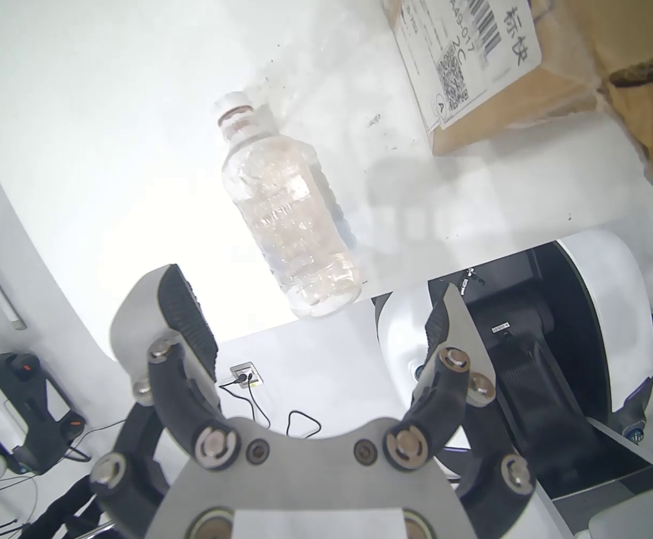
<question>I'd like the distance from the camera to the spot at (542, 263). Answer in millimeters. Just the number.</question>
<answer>562</answer>
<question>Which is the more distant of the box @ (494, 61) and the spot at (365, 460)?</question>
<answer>box @ (494, 61)</answer>
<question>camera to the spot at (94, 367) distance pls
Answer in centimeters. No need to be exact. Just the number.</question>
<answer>117</answer>
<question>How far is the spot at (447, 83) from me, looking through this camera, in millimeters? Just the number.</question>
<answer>136</answer>
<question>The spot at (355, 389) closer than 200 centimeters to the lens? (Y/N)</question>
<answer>Y</answer>
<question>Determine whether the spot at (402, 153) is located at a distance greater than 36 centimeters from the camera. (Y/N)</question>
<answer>N</answer>
